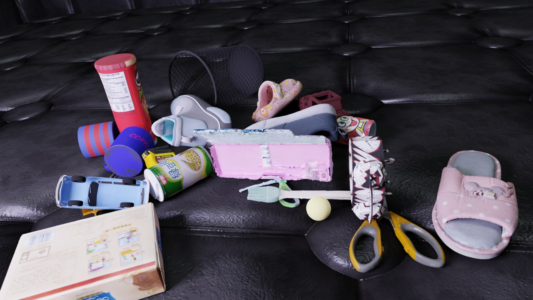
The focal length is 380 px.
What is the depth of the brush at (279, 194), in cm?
67.1
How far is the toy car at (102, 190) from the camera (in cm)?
68.6
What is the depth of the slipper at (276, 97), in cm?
98.3
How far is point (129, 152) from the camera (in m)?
0.788
